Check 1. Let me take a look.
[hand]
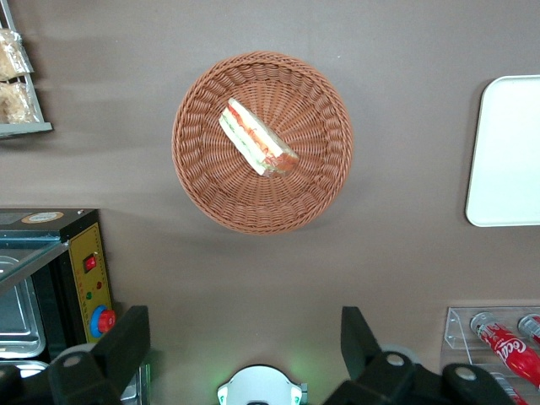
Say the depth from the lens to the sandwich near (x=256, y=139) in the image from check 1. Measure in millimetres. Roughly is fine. 478
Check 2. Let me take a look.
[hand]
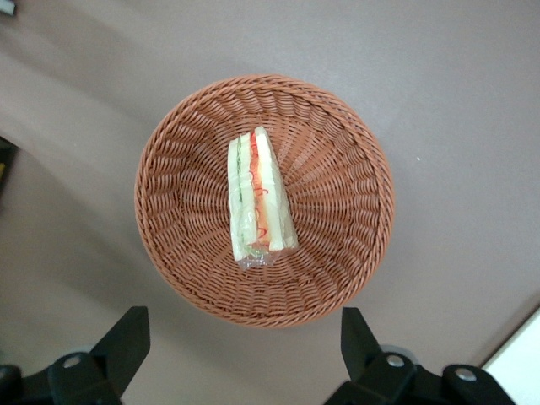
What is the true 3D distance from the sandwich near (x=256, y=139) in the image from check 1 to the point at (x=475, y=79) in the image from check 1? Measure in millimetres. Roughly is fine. 390
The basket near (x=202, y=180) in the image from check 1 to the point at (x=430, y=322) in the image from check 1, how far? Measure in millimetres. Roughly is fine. 551
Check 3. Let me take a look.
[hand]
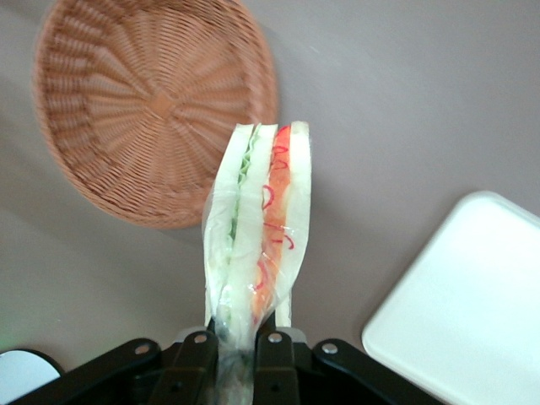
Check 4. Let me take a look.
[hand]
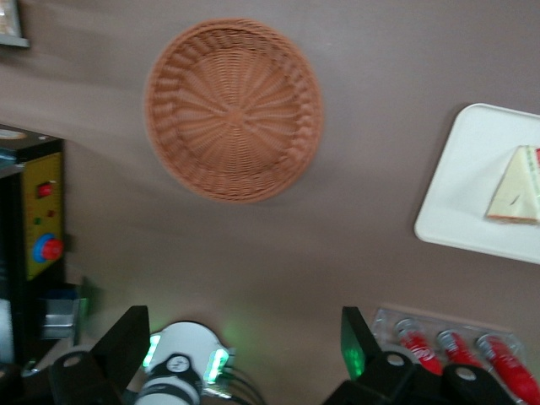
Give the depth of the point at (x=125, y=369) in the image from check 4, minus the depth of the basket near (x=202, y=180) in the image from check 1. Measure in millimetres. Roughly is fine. -451
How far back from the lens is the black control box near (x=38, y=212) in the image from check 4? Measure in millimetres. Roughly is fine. 582
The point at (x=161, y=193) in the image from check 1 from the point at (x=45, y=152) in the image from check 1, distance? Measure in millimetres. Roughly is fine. 218
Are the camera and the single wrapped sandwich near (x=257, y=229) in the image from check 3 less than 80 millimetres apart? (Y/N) N.
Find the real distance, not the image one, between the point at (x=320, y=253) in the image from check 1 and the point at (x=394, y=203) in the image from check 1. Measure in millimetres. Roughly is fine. 169
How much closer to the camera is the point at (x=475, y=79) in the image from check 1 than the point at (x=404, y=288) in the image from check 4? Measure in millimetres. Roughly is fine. 148
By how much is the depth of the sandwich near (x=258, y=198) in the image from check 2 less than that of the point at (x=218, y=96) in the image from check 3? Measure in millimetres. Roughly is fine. 74
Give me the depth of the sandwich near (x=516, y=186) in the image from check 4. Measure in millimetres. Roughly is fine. 601
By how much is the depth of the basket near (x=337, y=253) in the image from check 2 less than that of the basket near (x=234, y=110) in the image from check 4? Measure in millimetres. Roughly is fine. 156
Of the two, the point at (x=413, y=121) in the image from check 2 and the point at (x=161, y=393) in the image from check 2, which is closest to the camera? point at (x=413, y=121) in the image from check 2
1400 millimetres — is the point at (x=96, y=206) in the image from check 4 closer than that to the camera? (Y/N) Y.
